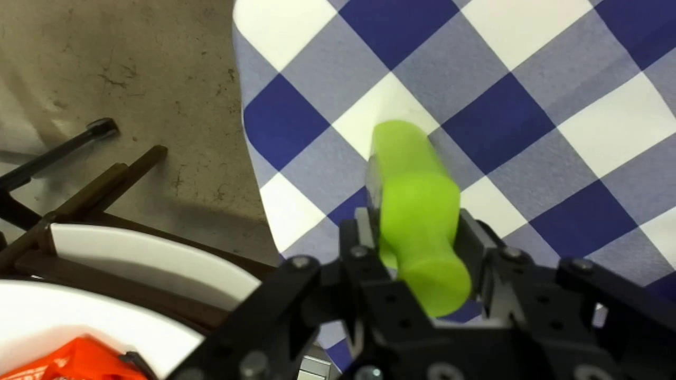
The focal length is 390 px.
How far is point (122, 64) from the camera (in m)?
0.95
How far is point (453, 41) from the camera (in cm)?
19.5
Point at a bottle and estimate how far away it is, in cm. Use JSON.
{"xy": [420, 206], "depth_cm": 14.4}
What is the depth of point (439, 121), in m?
0.21
